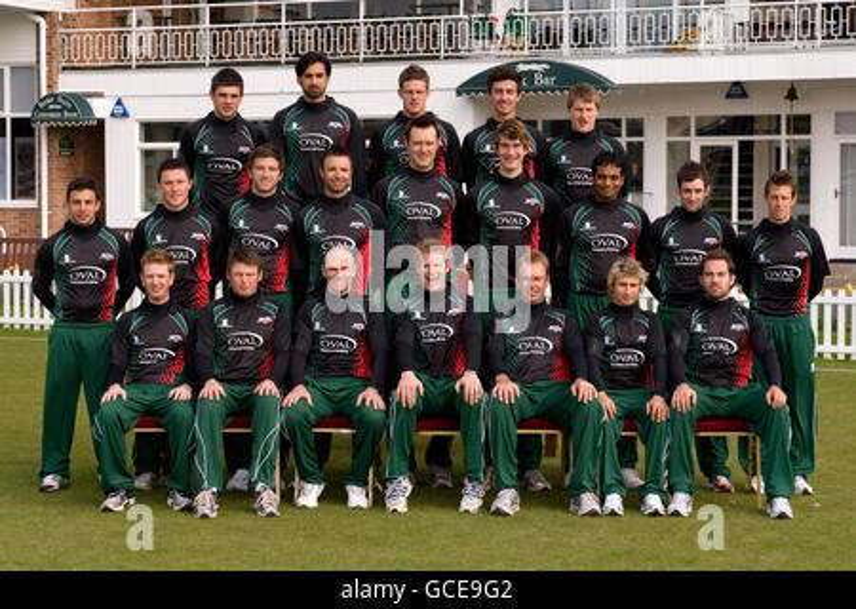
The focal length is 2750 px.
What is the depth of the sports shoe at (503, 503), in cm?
1635.9
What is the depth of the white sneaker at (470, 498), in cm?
1653.1
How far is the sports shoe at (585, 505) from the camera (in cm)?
1628.1
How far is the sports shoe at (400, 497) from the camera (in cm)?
1653.1
